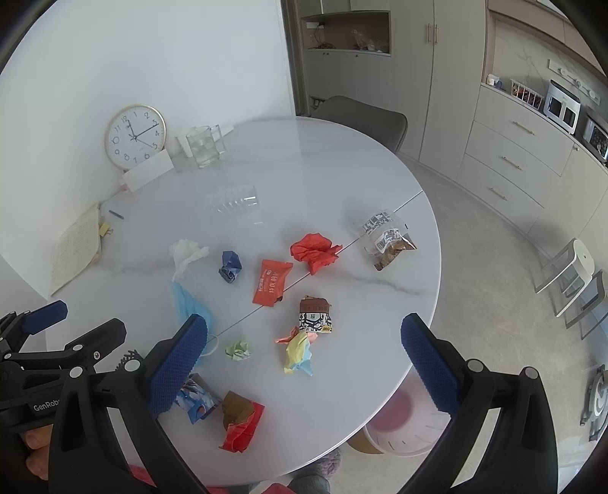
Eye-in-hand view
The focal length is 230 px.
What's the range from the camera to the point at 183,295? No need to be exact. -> 34 cm
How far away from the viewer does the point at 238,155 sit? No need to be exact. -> 72 cm
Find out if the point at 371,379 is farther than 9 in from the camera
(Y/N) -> Y
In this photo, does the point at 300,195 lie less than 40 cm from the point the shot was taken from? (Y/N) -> N
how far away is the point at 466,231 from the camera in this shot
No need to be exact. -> 137 cm
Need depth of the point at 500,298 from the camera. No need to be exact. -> 103 cm
